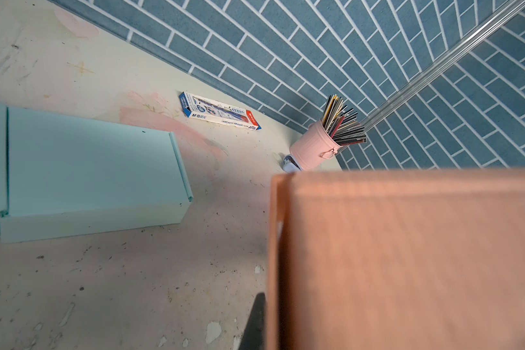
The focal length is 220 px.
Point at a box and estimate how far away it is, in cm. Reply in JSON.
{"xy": [200, 107], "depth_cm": 42.1}
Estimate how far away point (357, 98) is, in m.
0.770
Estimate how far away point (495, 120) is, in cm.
61.9
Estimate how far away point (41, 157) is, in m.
0.189
